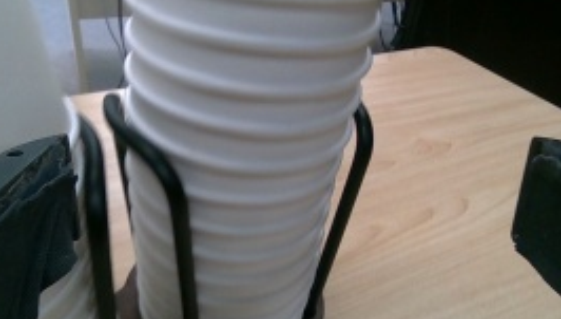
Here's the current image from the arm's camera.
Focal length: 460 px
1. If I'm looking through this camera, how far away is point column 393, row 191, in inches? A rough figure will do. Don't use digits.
Fourteen inches.
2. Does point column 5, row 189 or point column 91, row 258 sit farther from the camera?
Point column 91, row 258.
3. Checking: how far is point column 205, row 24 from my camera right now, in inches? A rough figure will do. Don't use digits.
Five inches.
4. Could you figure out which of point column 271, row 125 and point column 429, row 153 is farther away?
Point column 429, row 153.
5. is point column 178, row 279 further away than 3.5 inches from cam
Yes.
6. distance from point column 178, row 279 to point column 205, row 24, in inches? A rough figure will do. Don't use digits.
Four inches.
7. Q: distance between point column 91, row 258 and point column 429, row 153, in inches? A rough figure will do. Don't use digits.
Thirteen inches.
